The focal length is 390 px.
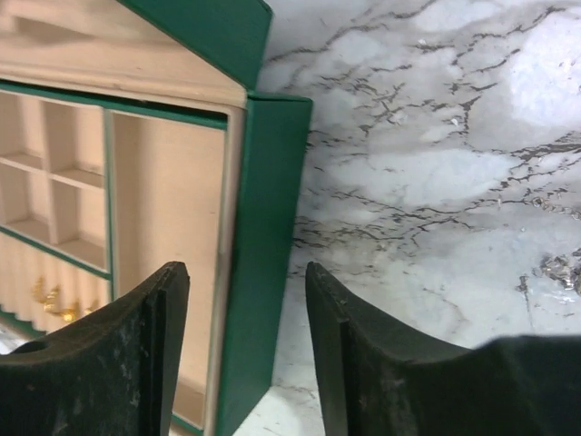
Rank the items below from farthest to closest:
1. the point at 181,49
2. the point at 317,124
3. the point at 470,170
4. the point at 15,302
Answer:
the point at 15,302 > the point at 317,124 > the point at 470,170 > the point at 181,49

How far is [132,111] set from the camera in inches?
6.41

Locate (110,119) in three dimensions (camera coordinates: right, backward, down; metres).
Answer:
(-0.080, -0.168, -0.044)

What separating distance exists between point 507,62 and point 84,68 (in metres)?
0.173

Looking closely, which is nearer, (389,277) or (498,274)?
(498,274)

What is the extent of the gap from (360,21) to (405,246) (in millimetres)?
102

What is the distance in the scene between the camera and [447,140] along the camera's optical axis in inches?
6.70

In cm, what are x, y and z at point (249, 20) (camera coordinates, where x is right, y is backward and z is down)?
(-1.4, -13.1, -6.6)

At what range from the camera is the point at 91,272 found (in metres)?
0.201

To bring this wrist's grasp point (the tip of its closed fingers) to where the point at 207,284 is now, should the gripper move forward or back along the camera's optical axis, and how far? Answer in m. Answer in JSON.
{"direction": "forward", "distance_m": 0.037}

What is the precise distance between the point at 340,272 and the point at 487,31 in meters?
0.121

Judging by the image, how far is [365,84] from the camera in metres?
0.178

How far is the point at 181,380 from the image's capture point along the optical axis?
206 mm

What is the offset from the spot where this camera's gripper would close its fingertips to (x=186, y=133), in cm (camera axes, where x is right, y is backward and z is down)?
(-2.8, -2.1, -5.6)

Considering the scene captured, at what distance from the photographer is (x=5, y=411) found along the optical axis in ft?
0.149

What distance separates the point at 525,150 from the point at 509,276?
0.173ft

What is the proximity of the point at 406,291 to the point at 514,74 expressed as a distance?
101 mm

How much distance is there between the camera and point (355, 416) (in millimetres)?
70

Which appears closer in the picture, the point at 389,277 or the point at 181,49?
the point at 181,49

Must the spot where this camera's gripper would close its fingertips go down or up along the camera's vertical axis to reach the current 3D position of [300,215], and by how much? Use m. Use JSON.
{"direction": "up", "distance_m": 0.021}

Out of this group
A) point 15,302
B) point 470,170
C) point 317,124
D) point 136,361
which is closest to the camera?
point 136,361

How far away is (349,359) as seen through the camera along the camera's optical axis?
74 mm

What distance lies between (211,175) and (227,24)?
6.6 cm

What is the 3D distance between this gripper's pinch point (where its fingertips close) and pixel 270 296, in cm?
5.9

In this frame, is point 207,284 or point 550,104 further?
point 207,284

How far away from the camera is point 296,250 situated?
21.2 cm

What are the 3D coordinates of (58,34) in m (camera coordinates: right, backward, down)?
(-0.098, -0.158, -0.077)
